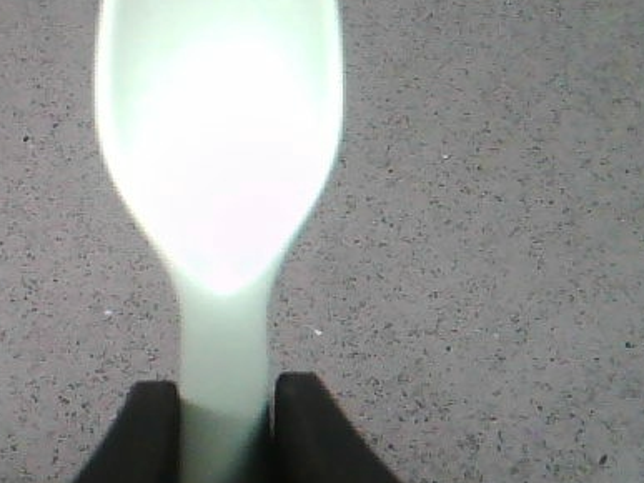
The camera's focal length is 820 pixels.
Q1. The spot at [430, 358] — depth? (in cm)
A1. The camera is 45.1 centimeters from the spot at [430, 358].

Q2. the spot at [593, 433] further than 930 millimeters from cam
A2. Nope.

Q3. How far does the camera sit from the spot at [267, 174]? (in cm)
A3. Depth: 13.9 centimeters.

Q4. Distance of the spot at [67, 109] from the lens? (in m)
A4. 0.494 meters, roughly.

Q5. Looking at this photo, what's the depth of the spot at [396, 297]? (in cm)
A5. 46.6 centimeters, roughly.

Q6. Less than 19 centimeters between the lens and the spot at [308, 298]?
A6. Nope.

